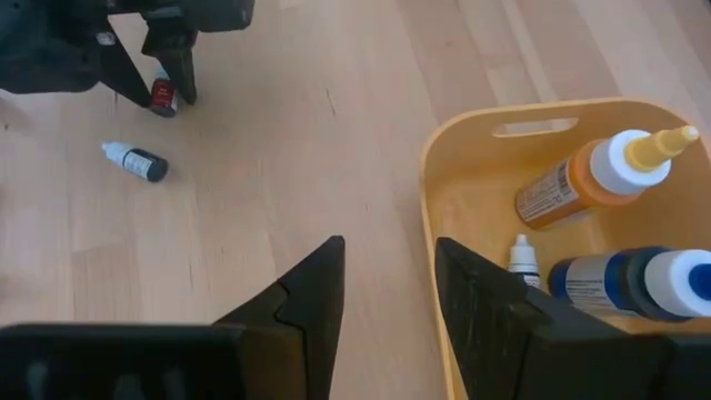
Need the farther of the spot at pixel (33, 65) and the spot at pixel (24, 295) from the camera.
The spot at pixel (24, 295)
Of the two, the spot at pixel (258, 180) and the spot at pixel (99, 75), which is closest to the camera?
The spot at pixel (99, 75)
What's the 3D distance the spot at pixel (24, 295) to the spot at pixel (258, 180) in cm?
18.0 centimeters
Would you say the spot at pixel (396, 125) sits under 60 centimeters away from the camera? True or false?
True
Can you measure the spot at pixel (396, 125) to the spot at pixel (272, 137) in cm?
9.3 centimeters
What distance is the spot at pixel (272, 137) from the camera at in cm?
27.2 centimeters
